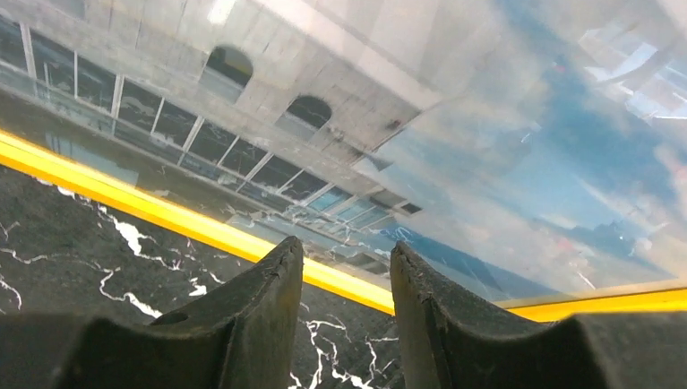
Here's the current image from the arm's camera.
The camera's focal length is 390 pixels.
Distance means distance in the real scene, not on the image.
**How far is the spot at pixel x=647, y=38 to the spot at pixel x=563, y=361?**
About 4.7 inches

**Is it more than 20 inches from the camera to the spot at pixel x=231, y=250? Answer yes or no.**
No

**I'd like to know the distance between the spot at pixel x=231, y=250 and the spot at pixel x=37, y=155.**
About 5.8 inches

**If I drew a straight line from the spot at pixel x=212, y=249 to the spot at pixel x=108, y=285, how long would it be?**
About 3.1 inches

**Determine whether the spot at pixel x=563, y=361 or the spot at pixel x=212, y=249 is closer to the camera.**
The spot at pixel x=563, y=361

